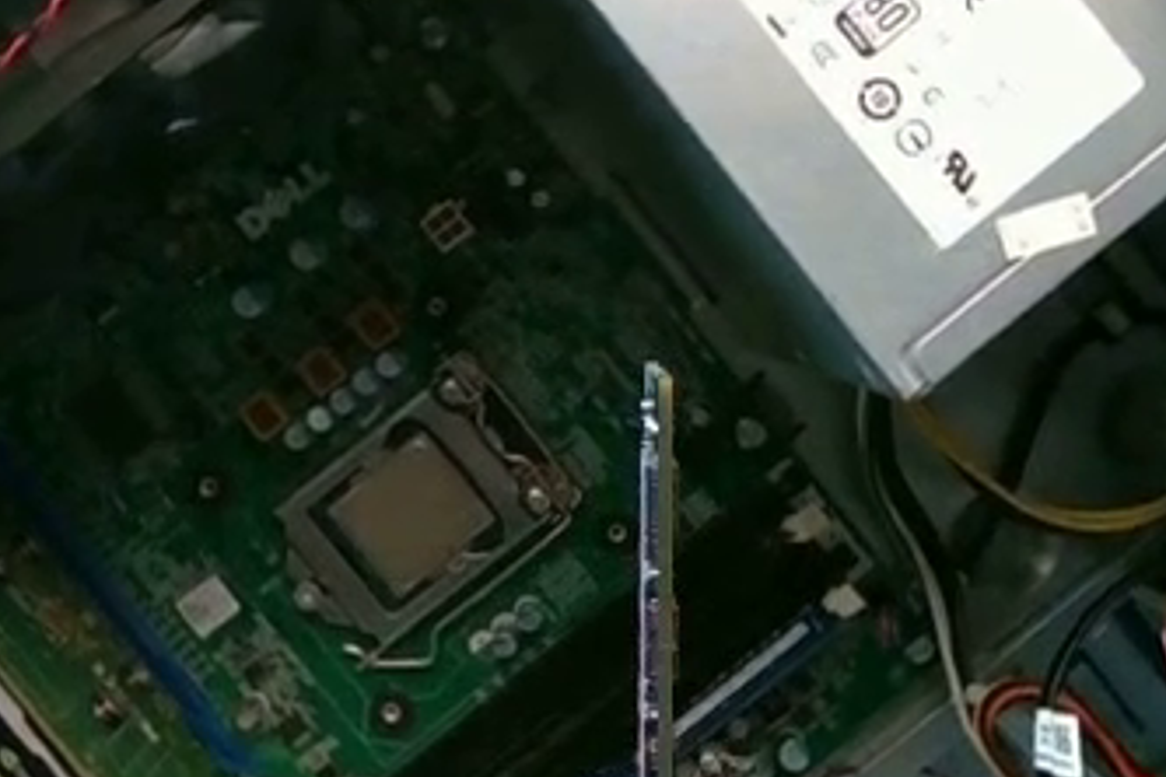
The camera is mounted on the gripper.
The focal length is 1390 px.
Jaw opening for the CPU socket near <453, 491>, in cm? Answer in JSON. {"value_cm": 4.7}
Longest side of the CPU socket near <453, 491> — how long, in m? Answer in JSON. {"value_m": 0.069}
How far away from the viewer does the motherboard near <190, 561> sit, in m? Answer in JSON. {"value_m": 0.357}
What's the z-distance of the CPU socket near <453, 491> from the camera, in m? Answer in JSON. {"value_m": 0.353}
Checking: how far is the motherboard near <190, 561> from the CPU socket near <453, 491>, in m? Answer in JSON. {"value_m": 0.071}
